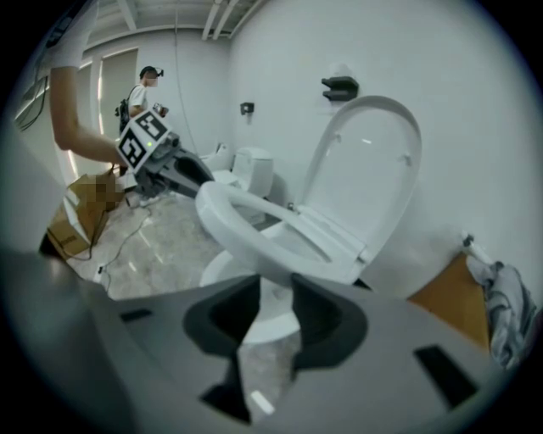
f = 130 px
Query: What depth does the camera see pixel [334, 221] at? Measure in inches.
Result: About 19.3 inches.
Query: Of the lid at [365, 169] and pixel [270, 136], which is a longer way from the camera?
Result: Pixel [270, 136].
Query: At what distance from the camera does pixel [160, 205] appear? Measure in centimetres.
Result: About 124.8 centimetres.
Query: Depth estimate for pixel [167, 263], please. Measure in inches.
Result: About 28.9 inches.
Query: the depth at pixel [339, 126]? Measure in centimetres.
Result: About 39.8 centimetres.
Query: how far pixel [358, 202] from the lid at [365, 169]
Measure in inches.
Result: About 4.5 inches.
